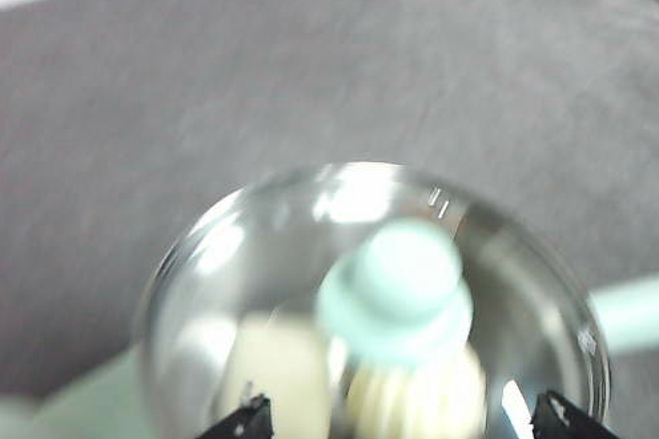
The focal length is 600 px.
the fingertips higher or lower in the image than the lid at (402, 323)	lower
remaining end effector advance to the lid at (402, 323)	57 mm
